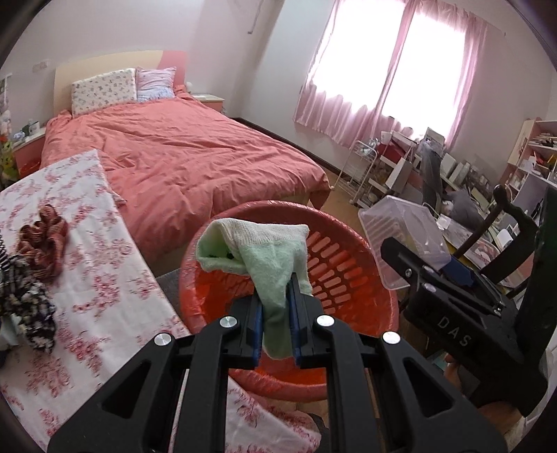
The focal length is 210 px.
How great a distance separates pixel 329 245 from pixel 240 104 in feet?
10.629

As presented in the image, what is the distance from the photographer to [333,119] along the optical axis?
218.0cm

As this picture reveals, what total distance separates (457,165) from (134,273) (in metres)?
2.165

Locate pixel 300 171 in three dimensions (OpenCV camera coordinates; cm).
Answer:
(12.3, -29.5, 110.0)

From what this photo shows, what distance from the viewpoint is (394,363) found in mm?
51

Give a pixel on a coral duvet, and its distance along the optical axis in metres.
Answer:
(181, 153), 0.911 metres

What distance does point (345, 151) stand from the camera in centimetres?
231.2

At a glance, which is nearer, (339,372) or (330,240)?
(339,372)

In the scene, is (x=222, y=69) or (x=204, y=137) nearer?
(x=204, y=137)

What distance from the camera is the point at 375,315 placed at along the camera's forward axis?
10.47 inches

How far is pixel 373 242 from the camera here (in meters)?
0.169

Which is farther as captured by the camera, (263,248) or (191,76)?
(191,76)

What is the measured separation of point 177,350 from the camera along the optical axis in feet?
0.208

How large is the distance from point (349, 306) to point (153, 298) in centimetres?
30.4

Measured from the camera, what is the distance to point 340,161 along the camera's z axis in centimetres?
239.9

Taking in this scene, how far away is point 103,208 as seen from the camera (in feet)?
0.715

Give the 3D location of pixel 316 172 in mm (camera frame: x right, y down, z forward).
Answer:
(226, -316, 1192)

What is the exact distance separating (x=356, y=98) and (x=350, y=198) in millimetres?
1127
